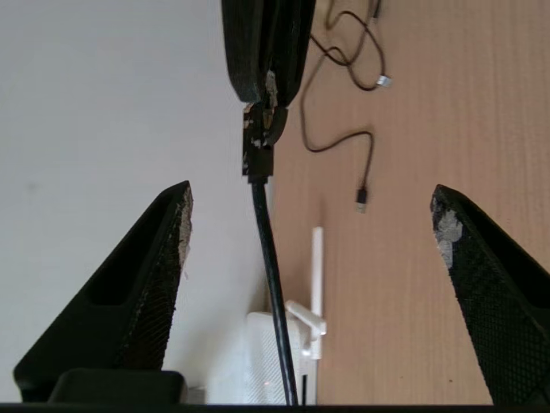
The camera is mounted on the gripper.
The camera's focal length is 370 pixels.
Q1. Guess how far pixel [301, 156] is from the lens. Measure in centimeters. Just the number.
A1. 55.3

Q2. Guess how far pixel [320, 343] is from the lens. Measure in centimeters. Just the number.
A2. 46.2

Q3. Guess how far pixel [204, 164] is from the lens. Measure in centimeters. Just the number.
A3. 54.5

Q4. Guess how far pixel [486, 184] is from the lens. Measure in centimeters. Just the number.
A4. 34.5

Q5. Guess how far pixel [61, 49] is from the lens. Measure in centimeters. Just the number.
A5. 44.8

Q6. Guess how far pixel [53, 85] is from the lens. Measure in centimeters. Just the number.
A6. 44.0

